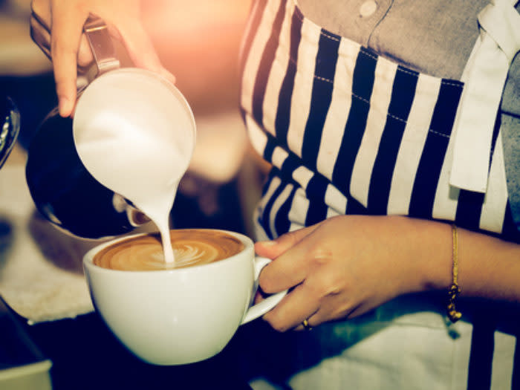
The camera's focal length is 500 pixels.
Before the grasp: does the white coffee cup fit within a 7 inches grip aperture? yes
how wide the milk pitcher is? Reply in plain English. Around 3.7 inches, I'd say.
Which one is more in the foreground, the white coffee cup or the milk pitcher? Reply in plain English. Closer: the white coffee cup
